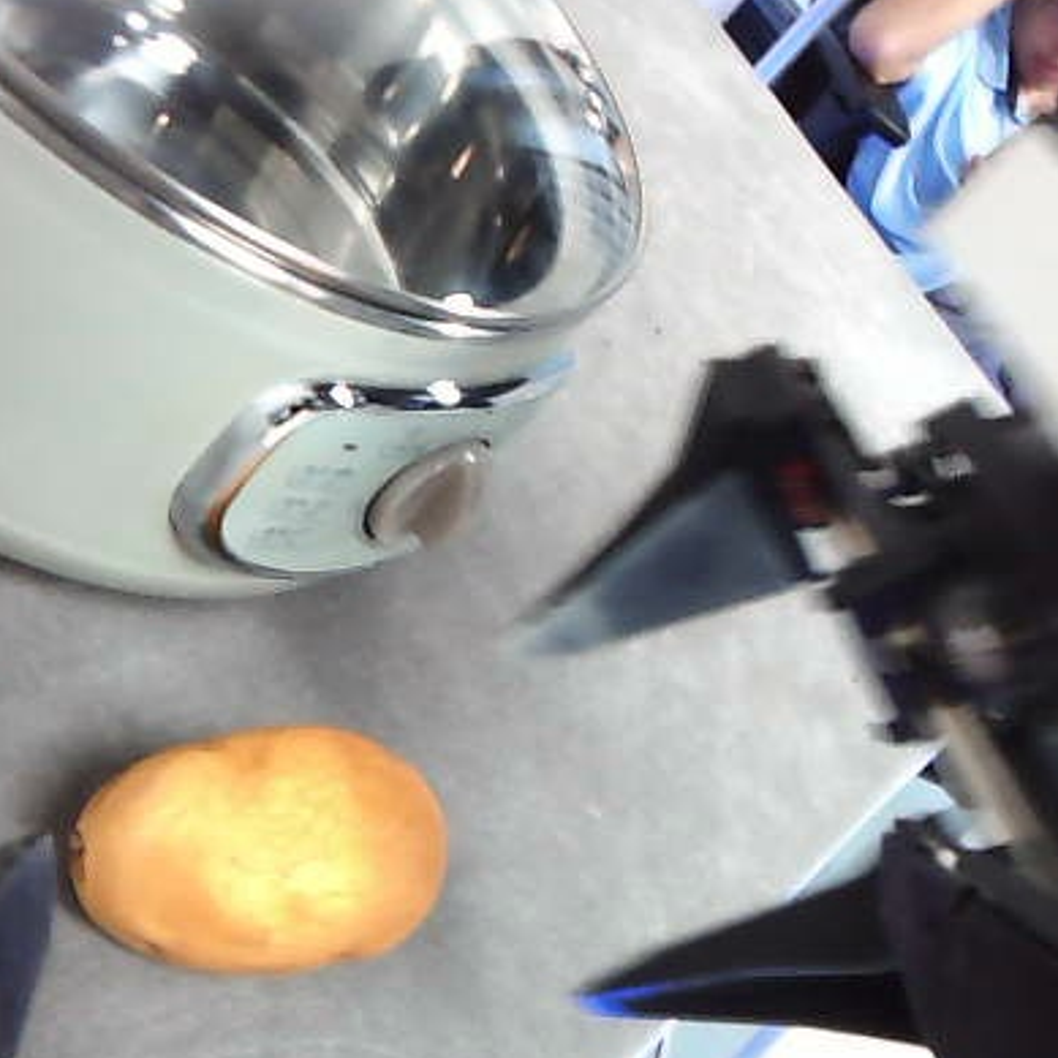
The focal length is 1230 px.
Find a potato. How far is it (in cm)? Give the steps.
Location: (262, 847)
Edges: (247, 731), (262, 972)
Size in the image = sqrt((262 - 247)^2 + (972 - 731)^2) = 241 px
Actual size: about 5.8 cm
Distance = focal length * actual size / size in the image = 1230 * 5.8 / 241 = 29.6 cm
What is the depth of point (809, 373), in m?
0.27
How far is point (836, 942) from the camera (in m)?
0.22
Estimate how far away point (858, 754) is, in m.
0.55
